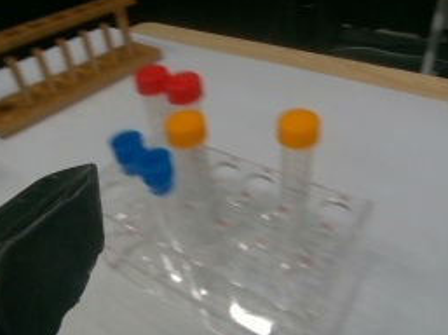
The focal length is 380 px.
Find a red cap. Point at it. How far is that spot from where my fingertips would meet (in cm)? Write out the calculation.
Where the fingertips would meet: at (276, 178), depth ≈ 11.2 cm
Red cap: at (183, 82), depth ≈ 20.7 cm
Forward = object depth - fingertip depth = 20.7 - 11.2 = 9.5 cm
Right of the fingertips ≈ -4.3 cm
Down from the fingertips ≈ -4.7 cm
Distance = √(forward² + right² + down²) = √(9.5² + (-4.3)² + (-4.7)²) = 11.4 cm
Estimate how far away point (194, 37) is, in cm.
66.7
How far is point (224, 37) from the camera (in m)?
0.659
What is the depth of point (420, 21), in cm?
201.4
